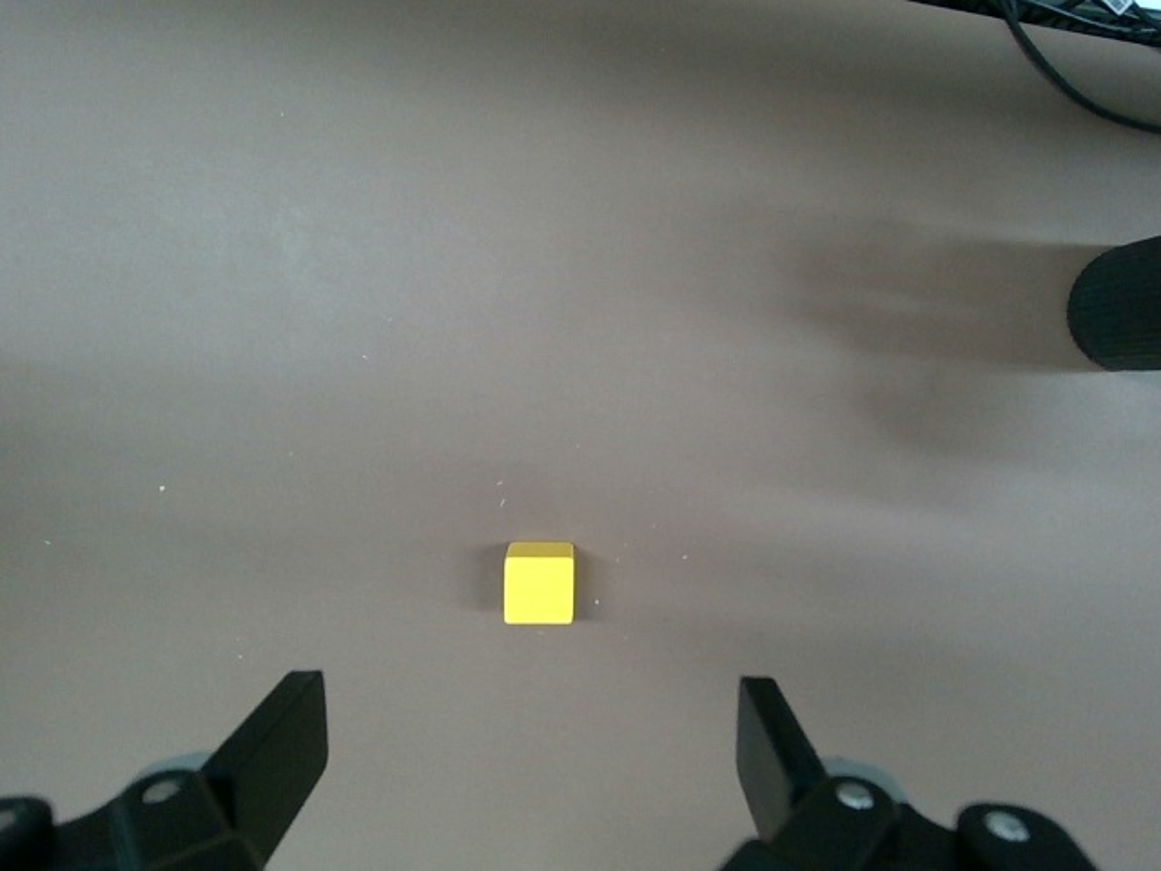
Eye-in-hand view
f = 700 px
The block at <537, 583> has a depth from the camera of 50.2 centimeters.
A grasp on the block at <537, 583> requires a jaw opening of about 5.2 centimeters.
